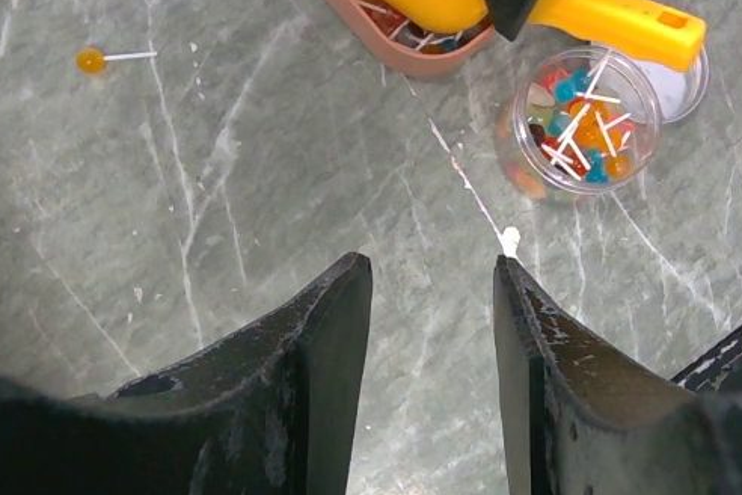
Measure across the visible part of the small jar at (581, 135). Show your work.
Actual size: about 8.4 cm
Endpoints: (544, 62), (609, 190)
Size in the image = sqrt((609 - 544)^2 + (190 - 62)^2) = 144 px
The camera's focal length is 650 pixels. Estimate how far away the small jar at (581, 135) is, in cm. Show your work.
Distance = focal length * actual size / size in the image = 650 * 8.4 / 144 = 37.9 cm
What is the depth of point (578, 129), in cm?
37.1
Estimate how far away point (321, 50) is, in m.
0.397
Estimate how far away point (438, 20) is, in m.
0.352
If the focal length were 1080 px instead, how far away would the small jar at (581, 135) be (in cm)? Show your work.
Distance = focal length * actual size / size in the image = 1080 * 8.4 / 144 = 63.0 cm
